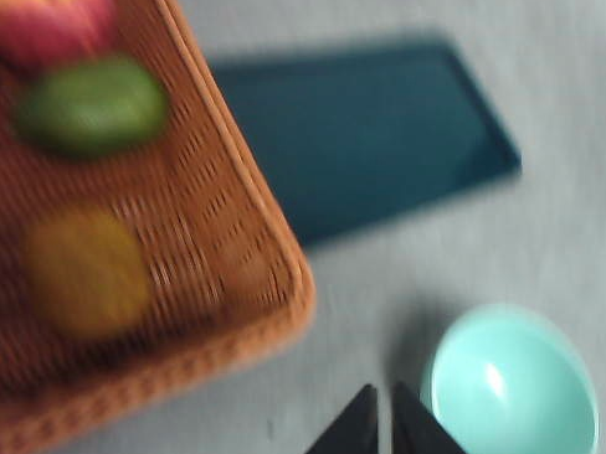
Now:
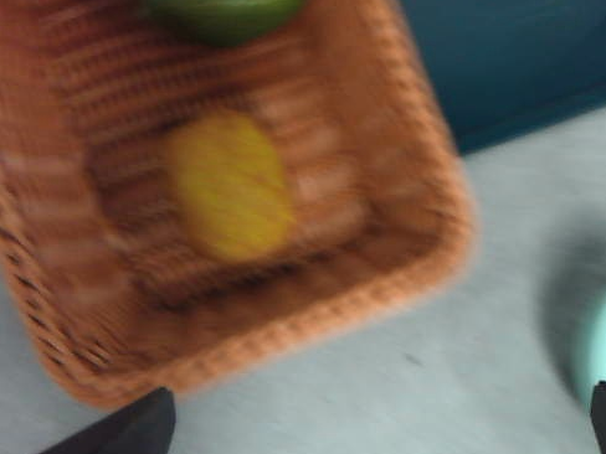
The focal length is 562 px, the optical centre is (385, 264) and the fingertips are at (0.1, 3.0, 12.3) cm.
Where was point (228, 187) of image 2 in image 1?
[83, 262]
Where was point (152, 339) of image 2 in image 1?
out of view
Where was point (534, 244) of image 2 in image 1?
[375, 317]
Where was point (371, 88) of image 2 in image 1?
[214, 185]
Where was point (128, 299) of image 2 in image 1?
out of view
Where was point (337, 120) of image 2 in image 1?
[186, 219]
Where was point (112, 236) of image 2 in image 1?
out of view
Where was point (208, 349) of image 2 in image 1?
[54, 407]
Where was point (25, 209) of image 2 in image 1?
out of view
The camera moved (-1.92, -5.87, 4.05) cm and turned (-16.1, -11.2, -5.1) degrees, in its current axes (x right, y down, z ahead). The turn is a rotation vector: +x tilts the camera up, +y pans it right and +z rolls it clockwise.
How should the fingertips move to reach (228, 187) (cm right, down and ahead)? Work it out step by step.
In image 1: (83, 262)
Lens distortion: small
Without the rotation = (83, 262) rotated by (16.1, 11.2, 5.1) degrees = (211, 84)
Disparity in y = 84 - 187 = -103 px
Pixels from centre = 84 - 264 = -180 px
Depth = (focal length * move down - pixels from centre * move ahead) / disparity = (562 * (-5.87) - (-180) * 4.05) / (-103) = (-3298.94 - (-729)) / (-103) = -2569.94 / (-103) = 25.0 cm
Right of the camera = (x - centre x) * depth / focal length = (228 - 385) * 25.0 / 562 = -7.0 cm
Down from the camera = (y - centre y) * depth / focal length = (187 - 264) * 25.0 / 562 = -3.4 cm
From the fingertips = (right, down, depth) - fingertips = (-7.0, -3.4, 25.0) - (0.1, 3.0, 12.3) = (-7.1, -6.4, 12.7) cm
Between the fingers? no
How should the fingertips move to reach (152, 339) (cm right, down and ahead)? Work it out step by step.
In image 1: out of view, so can't triangulate
Estimated depth ~ 26.1 cm
Right of the camera = (x - centre x) * depth / focal length = (152 - 385) * 26.1 / 562 = -10.8 cm
Down from the camera = (y - centre y) * depth / focal length = (339 - 264) * 26.1 / 562 = 3.5 cm
From the fingertips = (right, down, depth) - fingertips = (-10.8, 3.5, 26.1) - (0.1, 3.0, 12.3) = (-10.9, 0.5, 13.8) cm
Between the fingers? no
